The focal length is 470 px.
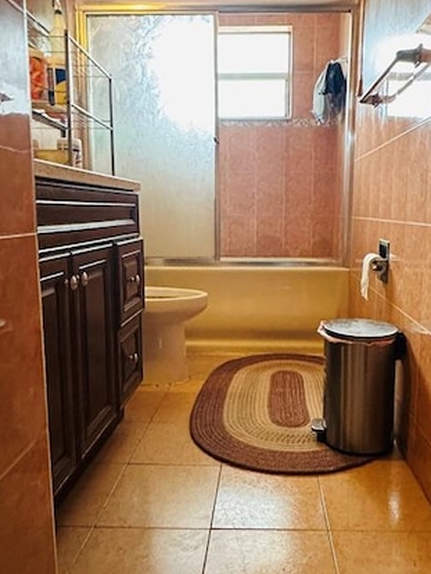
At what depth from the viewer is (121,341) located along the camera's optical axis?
178cm

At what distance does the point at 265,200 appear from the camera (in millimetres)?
3713

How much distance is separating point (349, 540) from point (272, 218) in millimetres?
2720

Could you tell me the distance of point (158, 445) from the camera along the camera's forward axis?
74.0 inches

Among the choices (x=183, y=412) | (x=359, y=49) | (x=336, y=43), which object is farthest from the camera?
(x=336, y=43)

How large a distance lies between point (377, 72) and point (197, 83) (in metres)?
1.23

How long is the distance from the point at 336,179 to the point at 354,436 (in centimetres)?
232

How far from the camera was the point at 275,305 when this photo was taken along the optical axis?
116 inches

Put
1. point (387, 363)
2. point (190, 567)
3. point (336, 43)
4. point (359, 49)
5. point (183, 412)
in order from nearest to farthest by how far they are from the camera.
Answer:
1. point (190, 567)
2. point (387, 363)
3. point (183, 412)
4. point (359, 49)
5. point (336, 43)

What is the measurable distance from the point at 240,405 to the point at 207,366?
1.91 feet

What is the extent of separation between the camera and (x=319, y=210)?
3.67m

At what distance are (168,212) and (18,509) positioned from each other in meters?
2.50

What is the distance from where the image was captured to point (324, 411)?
5.93ft

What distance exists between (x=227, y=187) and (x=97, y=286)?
2366 mm

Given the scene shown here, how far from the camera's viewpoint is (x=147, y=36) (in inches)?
117

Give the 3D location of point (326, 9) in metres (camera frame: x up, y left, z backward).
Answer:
(1.68, -0.68, -2.77)

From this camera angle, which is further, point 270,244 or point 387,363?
point 270,244

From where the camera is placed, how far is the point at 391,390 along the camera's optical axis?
5.59ft

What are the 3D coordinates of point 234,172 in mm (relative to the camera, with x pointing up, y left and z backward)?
(907, -172, -3702)

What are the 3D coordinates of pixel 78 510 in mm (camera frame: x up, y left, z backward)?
(-679, 408, -1509)

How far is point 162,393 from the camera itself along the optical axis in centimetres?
240

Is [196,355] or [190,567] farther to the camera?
[196,355]

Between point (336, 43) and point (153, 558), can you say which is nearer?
point (153, 558)
